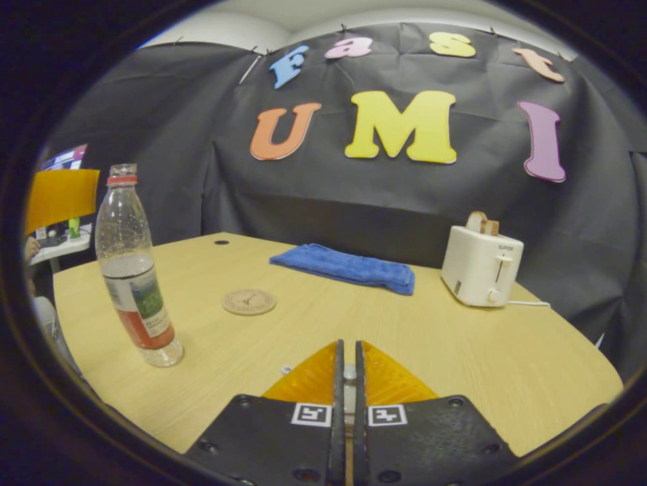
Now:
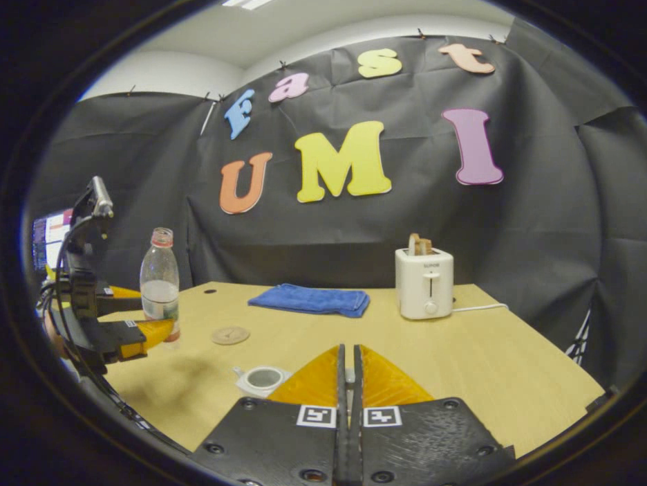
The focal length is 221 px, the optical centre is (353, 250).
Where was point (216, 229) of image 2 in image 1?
[240, 174]
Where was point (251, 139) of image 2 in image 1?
[299, 89]
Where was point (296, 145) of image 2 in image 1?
[352, 98]
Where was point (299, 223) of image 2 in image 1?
[342, 179]
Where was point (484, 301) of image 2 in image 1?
[530, 298]
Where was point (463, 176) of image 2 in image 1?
[530, 167]
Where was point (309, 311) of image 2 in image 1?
[348, 279]
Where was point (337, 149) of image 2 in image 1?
[401, 110]
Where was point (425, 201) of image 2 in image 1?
[489, 182]
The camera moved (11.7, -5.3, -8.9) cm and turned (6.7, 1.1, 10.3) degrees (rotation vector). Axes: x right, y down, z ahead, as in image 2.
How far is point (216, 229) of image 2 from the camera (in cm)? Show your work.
In image 1: (240, 174)
Lens distortion: too large to triangulate
Depth ≈ 91.0 cm
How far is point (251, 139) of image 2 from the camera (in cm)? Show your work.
In image 1: (299, 89)
Lens distortion: too large to triangulate
Depth ≈ 89.3 cm
